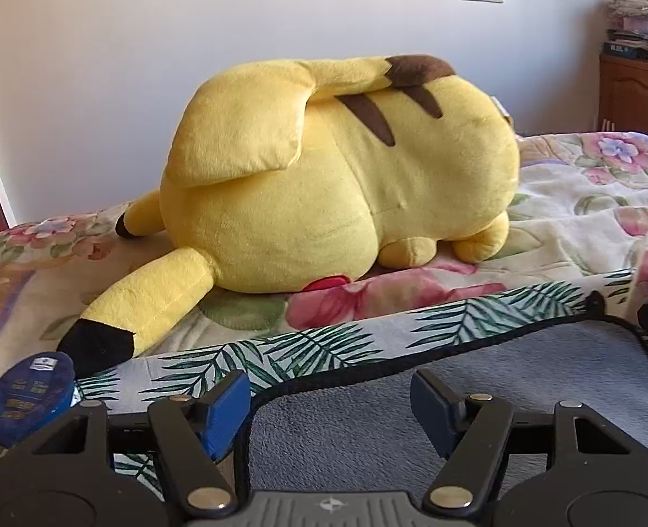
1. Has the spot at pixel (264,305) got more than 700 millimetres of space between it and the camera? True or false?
false
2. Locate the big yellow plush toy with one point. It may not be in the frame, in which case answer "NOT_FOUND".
(330,177)
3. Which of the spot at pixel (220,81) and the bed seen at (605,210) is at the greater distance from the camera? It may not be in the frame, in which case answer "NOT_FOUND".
the bed seen at (605,210)
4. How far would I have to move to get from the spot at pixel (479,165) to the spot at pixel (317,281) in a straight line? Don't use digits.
one hundred ninety-two millimetres
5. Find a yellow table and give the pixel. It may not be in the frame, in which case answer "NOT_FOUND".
NOT_FOUND
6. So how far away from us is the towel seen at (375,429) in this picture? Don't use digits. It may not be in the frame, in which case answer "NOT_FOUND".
two hundred thirteen millimetres
